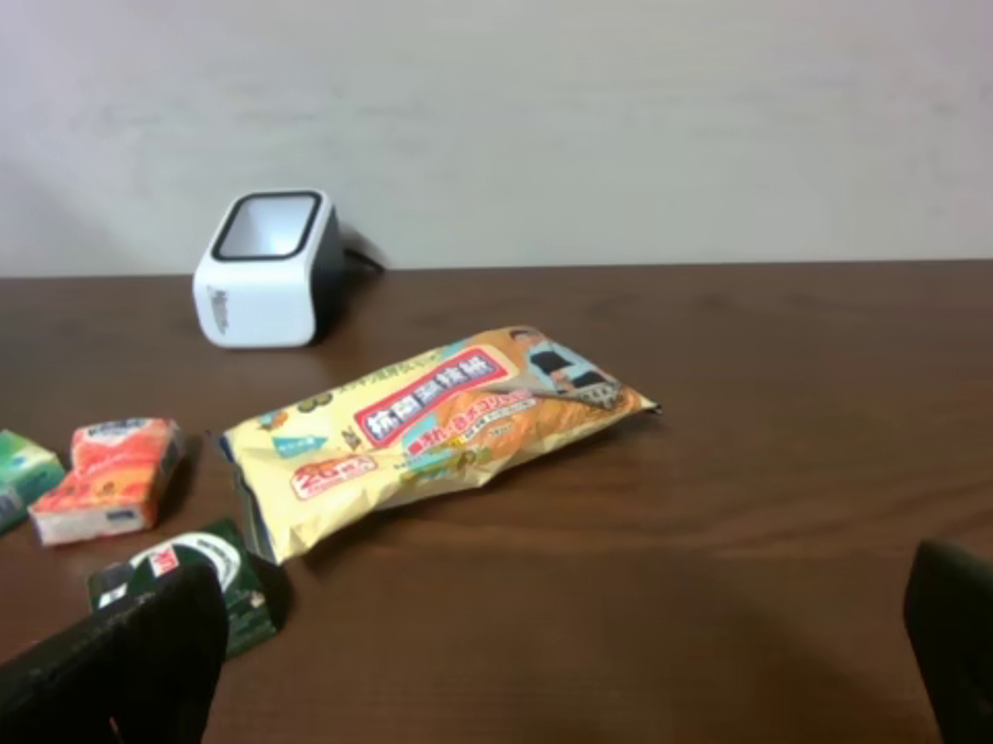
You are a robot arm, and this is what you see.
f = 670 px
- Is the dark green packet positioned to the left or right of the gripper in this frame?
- left
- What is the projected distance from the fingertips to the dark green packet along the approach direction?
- approximately 165 mm
